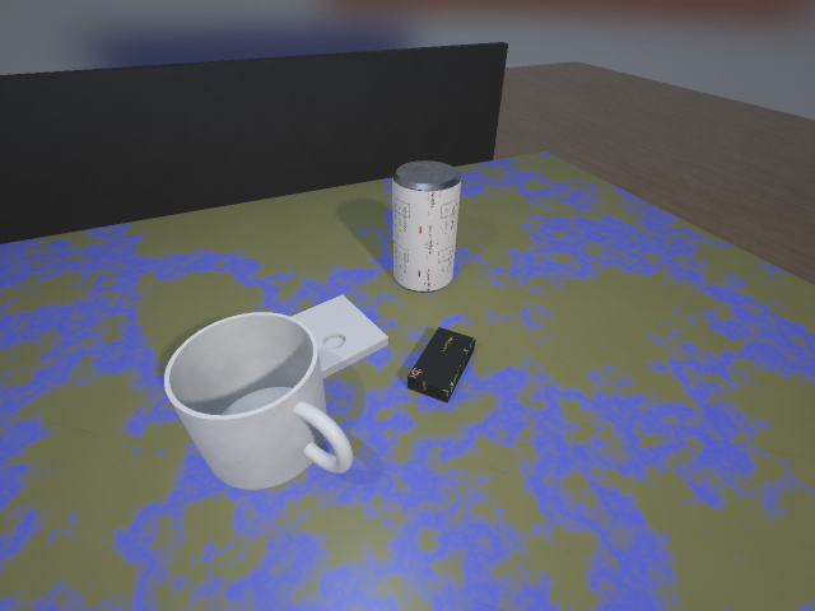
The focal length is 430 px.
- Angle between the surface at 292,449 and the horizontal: 88 deg
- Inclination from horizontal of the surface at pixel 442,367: 0 deg
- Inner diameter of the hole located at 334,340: 0.020 m
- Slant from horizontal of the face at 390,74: 90 deg
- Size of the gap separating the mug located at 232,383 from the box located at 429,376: 0.068 m
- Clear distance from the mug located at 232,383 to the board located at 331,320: 0.010 m
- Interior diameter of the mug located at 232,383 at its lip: 0.087 m
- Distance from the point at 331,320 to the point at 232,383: 0.110 m
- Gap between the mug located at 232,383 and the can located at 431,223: 0.160 m
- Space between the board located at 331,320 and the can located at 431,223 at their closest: 0.062 m
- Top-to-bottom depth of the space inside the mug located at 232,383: 0.076 m
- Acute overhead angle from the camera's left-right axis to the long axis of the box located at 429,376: 65 deg
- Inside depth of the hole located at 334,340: 0.006 m
